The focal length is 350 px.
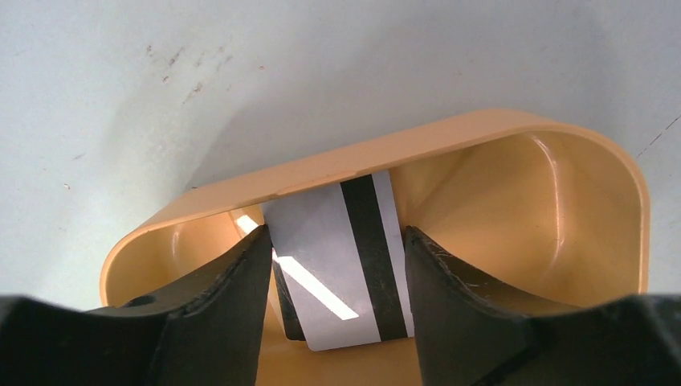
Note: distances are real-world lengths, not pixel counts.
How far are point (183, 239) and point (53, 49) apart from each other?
0.300ft

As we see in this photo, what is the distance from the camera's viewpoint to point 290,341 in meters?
0.17

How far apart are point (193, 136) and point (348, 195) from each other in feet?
0.23

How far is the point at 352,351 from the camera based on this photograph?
159mm

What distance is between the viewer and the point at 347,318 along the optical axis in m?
0.16

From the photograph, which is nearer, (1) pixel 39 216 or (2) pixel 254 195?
(2) pixel 254 195

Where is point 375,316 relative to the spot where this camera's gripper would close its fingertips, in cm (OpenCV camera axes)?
(1.7, 3.7, 0.6)

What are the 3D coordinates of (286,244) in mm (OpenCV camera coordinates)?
(-24, 21, 147)

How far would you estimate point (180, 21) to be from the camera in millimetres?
130

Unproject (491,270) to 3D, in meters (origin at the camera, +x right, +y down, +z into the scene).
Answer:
(0.069, 0.035, 0.158)

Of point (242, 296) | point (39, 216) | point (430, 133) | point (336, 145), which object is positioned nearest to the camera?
point (242, 296)

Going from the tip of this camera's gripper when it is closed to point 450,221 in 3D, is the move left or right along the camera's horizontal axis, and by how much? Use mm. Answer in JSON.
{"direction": "right", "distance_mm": 49}

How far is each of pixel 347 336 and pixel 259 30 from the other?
0.443 ft

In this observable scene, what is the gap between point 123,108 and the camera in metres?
0.14

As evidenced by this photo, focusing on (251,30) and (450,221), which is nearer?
(251,30)

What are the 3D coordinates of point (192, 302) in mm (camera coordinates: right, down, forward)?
(-32, 23, 73)

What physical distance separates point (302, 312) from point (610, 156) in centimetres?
13.1

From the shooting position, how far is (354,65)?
0.13m

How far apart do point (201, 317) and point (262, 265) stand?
51mm

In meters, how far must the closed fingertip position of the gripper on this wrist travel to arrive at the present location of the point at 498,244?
0.07

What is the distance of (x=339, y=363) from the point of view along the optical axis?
15.5cm

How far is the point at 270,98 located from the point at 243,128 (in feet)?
0.06

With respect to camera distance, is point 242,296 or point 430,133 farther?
point 430,133

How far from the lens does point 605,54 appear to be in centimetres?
12.6

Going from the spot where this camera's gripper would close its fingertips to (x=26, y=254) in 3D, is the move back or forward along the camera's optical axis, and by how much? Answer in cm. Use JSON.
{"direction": "forward", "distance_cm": 2.5}

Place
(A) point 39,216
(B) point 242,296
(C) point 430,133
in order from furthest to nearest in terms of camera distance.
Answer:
(A) point 39,216 > (C) point 430,133 > (B) point 242,296

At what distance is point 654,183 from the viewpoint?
5.65 inches
